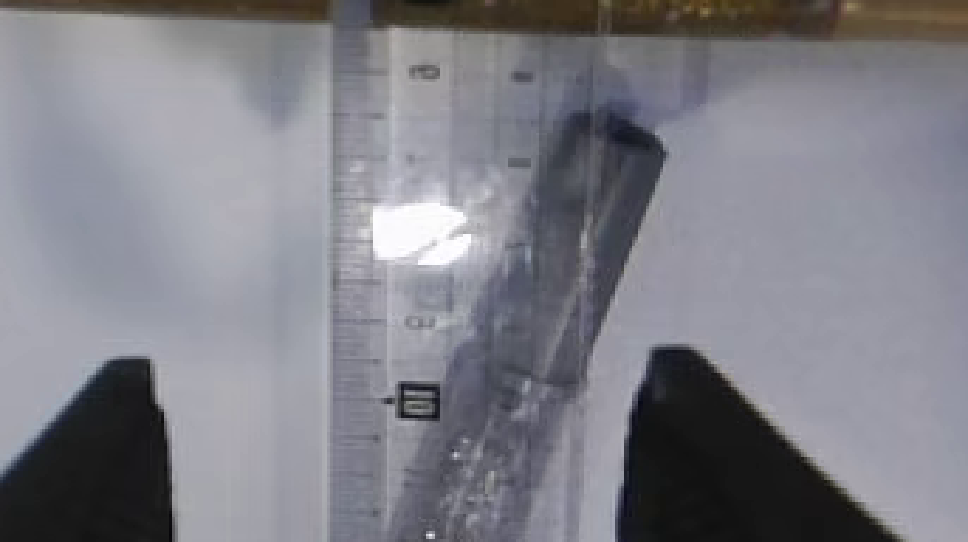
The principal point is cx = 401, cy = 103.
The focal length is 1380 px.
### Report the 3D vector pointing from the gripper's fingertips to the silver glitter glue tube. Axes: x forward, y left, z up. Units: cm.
(4.2, -1.6, -0.5)

